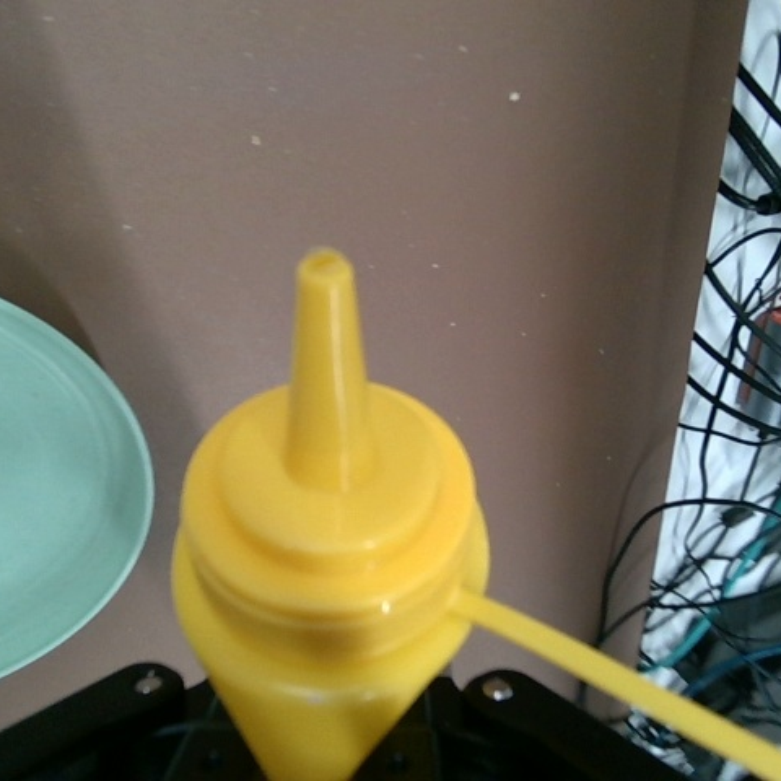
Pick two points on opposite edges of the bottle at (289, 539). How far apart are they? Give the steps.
True span ≈ 4.9 cm
Opposite edges: (178, 608), (456, 436)
Span in pixels = √((456 - 178)² + (608 - 436)²) = 327 px
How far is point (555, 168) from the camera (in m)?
0.324
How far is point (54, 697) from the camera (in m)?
0.336
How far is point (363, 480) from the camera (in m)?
0.090
